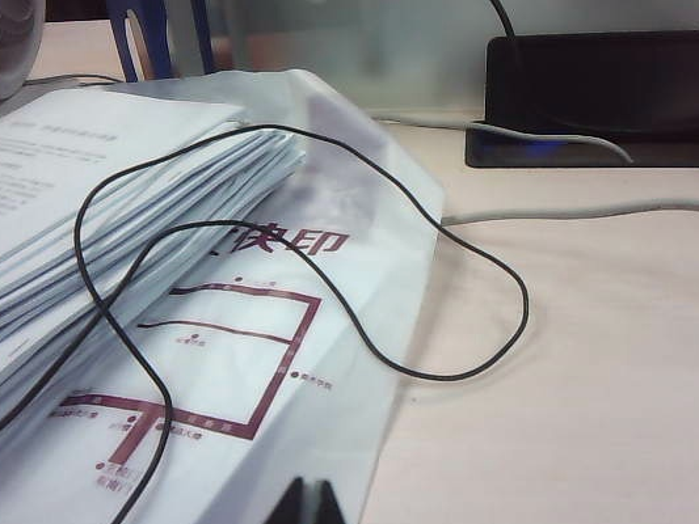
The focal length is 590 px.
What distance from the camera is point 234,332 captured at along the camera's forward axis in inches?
12.24

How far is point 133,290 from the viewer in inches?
12.07

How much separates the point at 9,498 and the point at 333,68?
52.2 centimetres

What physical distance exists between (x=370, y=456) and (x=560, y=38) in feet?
1.52

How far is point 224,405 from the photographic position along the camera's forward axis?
272 mm

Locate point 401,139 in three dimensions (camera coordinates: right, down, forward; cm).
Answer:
(5.3, -12.3, 59.3)

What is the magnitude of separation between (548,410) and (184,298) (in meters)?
0.20

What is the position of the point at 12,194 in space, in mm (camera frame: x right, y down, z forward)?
(-191, -38, 346)

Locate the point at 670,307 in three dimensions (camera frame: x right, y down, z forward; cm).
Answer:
(18.7, 2.6, 34.2)

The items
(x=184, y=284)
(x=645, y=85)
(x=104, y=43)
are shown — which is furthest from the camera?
(x=104, y=43)

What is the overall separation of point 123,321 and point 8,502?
93mm

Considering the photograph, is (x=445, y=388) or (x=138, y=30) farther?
(x=138, y=30)

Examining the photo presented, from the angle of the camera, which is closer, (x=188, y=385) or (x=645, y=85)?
(x=188, y=385)

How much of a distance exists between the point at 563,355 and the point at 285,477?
0.16m

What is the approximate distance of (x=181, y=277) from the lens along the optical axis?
0.35 meters

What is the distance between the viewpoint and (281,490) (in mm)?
250

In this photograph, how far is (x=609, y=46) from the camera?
557 mm

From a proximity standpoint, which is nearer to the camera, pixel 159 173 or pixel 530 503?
pixel 530 503

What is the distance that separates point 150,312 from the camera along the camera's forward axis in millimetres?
326

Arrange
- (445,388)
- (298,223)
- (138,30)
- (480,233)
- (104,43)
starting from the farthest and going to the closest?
(104,43), (138,30), (480,233), (298,223), (445,388)

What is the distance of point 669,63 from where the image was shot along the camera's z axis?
550mm

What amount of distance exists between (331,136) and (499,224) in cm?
14.3

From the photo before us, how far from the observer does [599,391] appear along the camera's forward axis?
29.5 centimetres
